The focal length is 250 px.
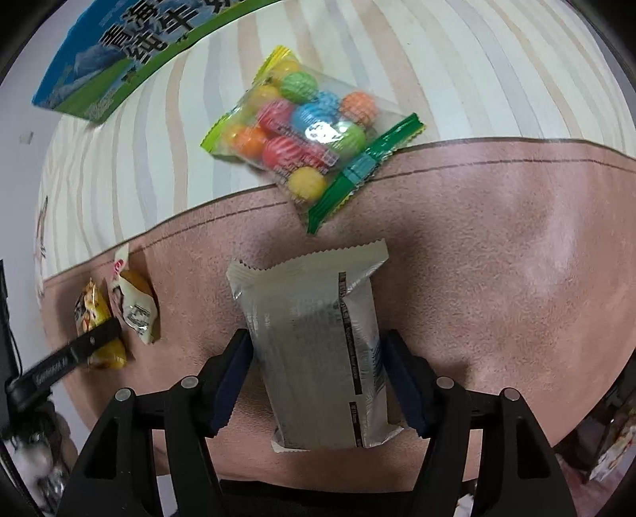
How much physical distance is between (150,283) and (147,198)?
6.2 centimetres

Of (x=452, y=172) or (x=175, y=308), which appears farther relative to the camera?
(x=175, y=308)

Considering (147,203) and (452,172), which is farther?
(147,203)

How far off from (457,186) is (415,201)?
2.3 cm

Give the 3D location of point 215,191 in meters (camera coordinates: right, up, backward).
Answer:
(-0.059, 0.045, -0.127)

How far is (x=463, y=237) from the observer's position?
0.320 feet

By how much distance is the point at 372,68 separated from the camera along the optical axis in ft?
0.31

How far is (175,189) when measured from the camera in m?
0.13

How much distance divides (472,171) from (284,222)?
9.7 centimetres

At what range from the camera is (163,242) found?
14.0 cm

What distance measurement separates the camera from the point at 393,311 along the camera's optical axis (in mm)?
109

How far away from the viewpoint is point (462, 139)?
0.09 meters

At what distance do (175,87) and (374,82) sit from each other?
144mm

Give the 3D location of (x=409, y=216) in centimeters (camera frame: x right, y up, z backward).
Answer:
(4.1, 2.4, -10.3)

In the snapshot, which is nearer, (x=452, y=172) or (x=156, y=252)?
(x=452, y=172)

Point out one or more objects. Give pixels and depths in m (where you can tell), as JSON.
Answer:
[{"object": "yellow panda snack bag", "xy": [94, 318]}, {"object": "small pale snack packet", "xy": [137, 302]}, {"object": "cream striped cloth", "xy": [477, 68]}, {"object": "silver-white wrapped packet", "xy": [318, 346]}, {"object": "pinkish-brown cloth", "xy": [497, 259], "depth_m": 0.094}]

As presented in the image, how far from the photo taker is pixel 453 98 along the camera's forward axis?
3.56 inches

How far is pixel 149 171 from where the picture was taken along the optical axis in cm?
13.6
